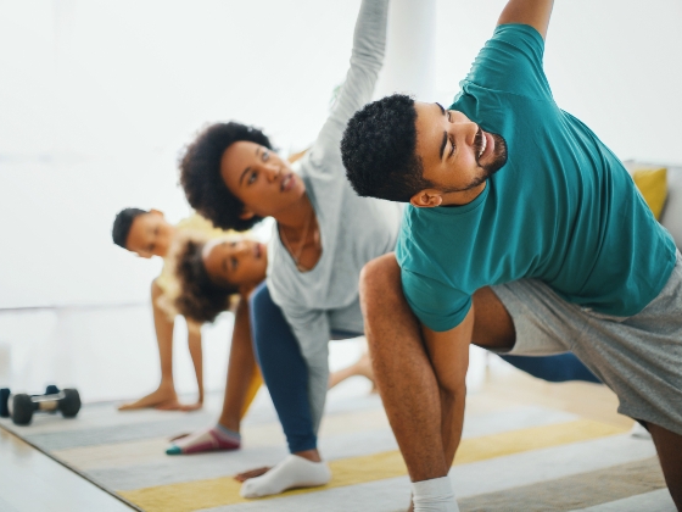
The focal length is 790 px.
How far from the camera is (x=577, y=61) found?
13.1 feet

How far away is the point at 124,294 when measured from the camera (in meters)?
5.02

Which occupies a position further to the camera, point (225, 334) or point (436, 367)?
point (225, 334)

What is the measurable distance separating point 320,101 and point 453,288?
12.7 ft

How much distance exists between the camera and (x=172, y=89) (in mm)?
5233

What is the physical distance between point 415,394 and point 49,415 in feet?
5.79

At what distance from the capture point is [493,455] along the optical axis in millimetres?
2187

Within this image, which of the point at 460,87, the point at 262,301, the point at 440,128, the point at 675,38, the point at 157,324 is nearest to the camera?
the point at 440,128

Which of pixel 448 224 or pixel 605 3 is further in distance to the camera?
pixel 605 3

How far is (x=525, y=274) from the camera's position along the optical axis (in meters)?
1.56

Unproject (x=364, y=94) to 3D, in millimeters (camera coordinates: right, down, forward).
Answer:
(61, -414, 2037)

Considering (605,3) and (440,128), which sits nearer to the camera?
(440,128)

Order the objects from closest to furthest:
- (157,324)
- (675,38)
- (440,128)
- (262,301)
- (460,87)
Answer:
(440,128), (460,87), (262,301), (157,324), (675,38)

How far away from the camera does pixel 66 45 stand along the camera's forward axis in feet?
16.1

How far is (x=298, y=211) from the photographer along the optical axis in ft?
6.97

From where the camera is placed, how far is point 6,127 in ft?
15.9

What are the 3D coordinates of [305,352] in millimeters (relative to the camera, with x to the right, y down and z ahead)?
(-93, 250, 2049)

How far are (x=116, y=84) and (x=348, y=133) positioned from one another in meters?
4.08

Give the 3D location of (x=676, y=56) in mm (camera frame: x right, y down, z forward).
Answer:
(1641, -974, 3879)

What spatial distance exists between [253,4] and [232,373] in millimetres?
3593

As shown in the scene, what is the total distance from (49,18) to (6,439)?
10.9ft

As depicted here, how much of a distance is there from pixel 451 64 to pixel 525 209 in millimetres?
2957

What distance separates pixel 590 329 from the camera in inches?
62.2
